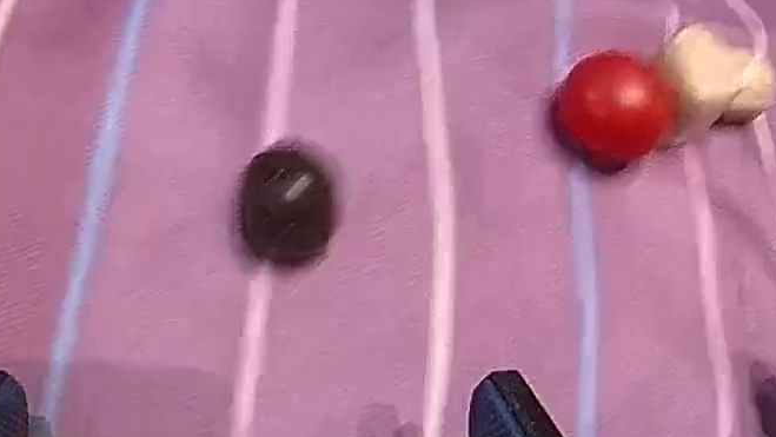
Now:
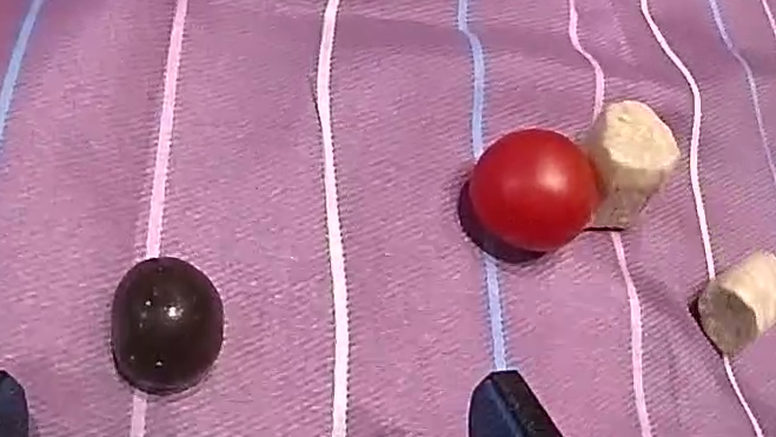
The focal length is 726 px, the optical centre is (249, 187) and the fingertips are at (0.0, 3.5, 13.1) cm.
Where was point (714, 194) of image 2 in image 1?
out of view
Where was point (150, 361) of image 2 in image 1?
[276, 231]
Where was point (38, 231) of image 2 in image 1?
[169, 123]
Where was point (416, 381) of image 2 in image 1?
[512, 268]
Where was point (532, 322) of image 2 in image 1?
[615, 227]
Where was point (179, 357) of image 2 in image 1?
[304, 227]
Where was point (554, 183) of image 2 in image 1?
[634, 100]
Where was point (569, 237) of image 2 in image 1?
[647, 150]
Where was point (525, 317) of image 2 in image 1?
[609, 222]
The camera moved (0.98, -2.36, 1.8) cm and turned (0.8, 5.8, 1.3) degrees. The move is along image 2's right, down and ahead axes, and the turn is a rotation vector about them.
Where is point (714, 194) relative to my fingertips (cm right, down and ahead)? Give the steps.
Same point in image 1: out of view, so can't triangulate
Estimated depth: about 20.5 cm
Right of the camera: about 15.4 cm
Down from the camera: about 0.3 cm
Offset = (right, down, depth) - fingertips = (15.4, 0.3, 20.5) - (0.0, 3.5, 13.1) = (15.4, -3.2, 7.4) cm
Between the fingers? no
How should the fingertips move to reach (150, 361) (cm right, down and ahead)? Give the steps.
Same point in image 1: (276, 231)
Lens distortion: small
Without the rotation = (276, 231) rotated by (-0.8, -5.8, -1.3) degrees = (204, 241)
Disparity in y = 241 - 361 = -120 px
Pixels from centre = 241 - 187 = 54 px
Depth = (focal length * move down - pixels from centre * move ahead) / disparity = (726 * (-2.36) - 54 * 1.8) / (-120) = (-1713.36 - 97.2) / (-120) = -1810.56 / (-120) = 15.1 cm
Right of the camera = (x - centre x) * depth / focal length = (150 - 249) * 15.1 / 726 = -2.1 cm
Down from the camera = (y - centre y) * depth / focal length = (361 - 187) * 15.1 / 726 = 3.6 cm
Offset = (right, down, depth) - fingertips = (-2.1, 3.6, 15.1) - (0.0, 3.5, 13.1) = (-2.1, 0.1, 2.0) cm
Between the fingers? no
